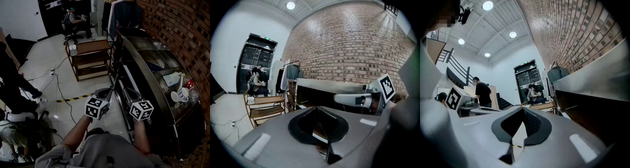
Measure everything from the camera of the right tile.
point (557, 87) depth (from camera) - 38 cm
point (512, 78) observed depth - 406 cm
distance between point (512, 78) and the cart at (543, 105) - 345 cm
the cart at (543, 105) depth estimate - 103 cm
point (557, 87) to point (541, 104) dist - 88 cm
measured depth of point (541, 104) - 112 cm
